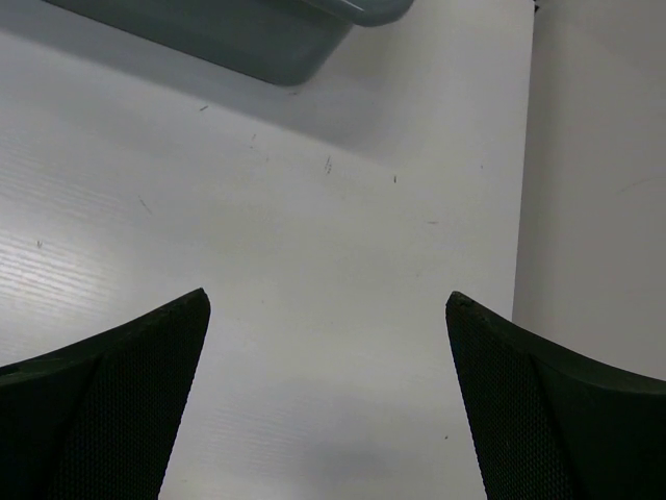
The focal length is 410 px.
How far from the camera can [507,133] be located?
1.566 feet

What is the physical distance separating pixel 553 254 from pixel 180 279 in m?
0.373

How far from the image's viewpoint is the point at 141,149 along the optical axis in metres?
0.310

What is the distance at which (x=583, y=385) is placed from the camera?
66mm

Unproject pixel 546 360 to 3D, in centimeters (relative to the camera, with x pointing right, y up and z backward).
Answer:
(4.2, -2.4, -8.4)

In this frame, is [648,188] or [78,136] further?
[648,188]

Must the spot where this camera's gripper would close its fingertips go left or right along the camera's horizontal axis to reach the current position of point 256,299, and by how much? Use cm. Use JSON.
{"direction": "left", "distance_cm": 6.2}

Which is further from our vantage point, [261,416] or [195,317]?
[261,416]

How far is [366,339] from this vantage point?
35.2cm

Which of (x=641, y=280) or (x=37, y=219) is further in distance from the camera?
(x=641, y=280)

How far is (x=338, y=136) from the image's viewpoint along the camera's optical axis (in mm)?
383

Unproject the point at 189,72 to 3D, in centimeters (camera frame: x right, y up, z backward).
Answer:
(-12.7, 14.6, -33.8)

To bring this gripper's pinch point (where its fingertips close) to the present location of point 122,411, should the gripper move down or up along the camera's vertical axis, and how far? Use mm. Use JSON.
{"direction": "down", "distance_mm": 18}

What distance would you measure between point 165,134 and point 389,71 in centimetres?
23.6

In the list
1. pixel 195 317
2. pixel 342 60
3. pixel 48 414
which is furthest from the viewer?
pixel 342 60

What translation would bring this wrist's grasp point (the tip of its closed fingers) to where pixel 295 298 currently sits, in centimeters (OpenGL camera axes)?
(-3.3, -2.3, -18.5)

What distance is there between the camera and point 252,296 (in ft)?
1.055

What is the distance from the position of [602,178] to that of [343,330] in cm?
30.5

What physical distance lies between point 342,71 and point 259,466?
35.5 centimetres

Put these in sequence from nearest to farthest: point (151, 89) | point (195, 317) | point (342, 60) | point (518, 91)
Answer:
1. point (195, 317)
2. point (151, 89)
3. point (342, 60)
4. point (518, 91)

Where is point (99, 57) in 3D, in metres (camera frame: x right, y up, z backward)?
(-0.188, 0.146, -0.312)

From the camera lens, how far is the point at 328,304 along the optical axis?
345mm

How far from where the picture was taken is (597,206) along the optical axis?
0.407 metres

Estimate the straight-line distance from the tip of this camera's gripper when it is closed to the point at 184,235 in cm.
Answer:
20.0

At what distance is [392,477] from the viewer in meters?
0.336

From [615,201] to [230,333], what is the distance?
0.375 metres

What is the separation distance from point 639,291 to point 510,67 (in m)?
0.310
